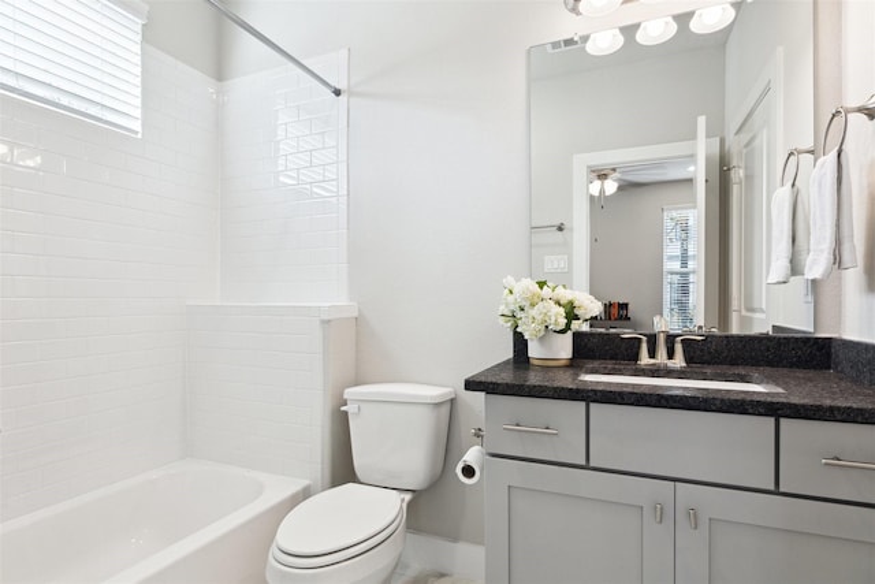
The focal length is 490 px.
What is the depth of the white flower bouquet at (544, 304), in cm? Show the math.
Edge pixels: (501, 297), (600, 313)
Physical size ≈ 34.5 cm
Apparent size = √((600 − 501)² + (313 − 297)²) = 100 px
Depth = focal length × physical size / apparent size = 490 × 34.5 / 100 = 169.1 cm
